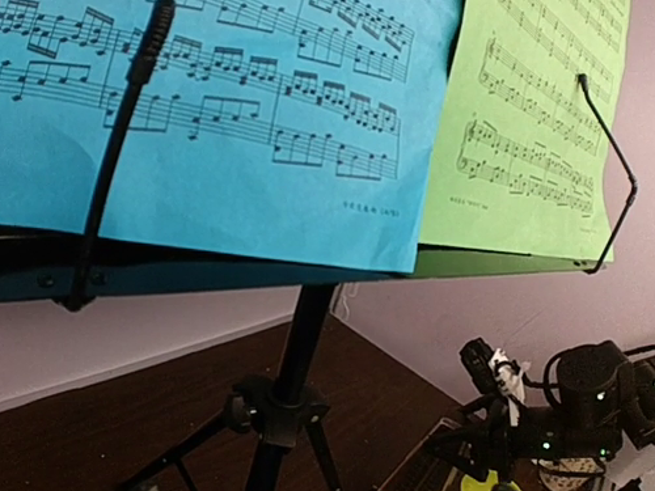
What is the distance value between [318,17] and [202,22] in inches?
1.65

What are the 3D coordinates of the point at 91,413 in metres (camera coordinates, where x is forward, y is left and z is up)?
(0.537, 0.340, -0.235)

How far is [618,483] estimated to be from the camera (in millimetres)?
663

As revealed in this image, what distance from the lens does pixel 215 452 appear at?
0.551 m

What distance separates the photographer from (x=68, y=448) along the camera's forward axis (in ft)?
1.534

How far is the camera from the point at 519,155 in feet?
0.743

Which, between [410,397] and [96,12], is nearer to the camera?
[96,12]

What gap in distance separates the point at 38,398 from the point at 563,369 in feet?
2.185

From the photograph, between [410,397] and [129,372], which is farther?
[410,397]

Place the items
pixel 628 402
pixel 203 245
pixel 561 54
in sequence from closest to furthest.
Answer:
pixel 203 245 → pixel 561 54 → pixel 628 402

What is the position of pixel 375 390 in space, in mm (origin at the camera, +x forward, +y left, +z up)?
(786, -90, -269)

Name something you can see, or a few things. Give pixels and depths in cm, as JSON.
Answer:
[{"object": "metronome", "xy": [419, 486], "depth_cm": 47.8}]

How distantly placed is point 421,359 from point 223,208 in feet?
2.869

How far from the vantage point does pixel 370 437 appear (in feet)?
2.174

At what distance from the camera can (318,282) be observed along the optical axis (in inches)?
5.49

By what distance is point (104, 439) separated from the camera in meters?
0.505

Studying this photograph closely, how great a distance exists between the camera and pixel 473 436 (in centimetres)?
39.6

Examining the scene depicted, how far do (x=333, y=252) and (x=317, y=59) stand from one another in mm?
67
